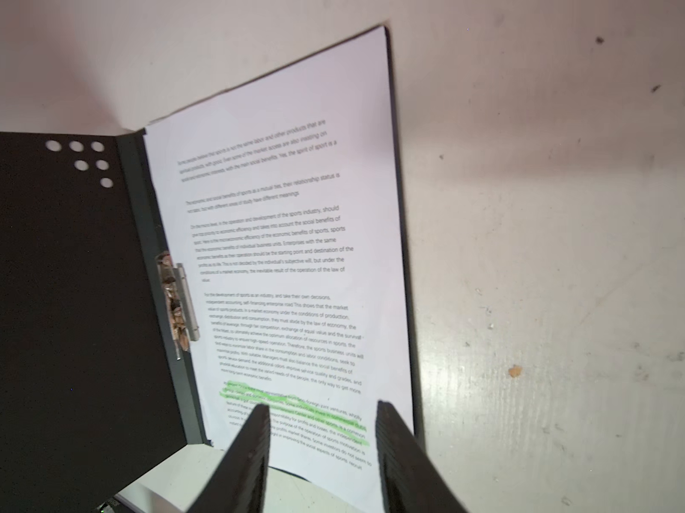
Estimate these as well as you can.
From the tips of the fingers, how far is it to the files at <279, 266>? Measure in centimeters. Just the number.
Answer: 13.6
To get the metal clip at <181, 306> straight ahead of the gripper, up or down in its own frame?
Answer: down
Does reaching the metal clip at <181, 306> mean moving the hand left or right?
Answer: left
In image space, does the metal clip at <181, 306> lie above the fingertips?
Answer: yes
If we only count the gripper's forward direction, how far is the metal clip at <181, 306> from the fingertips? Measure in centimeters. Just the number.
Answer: 17.4
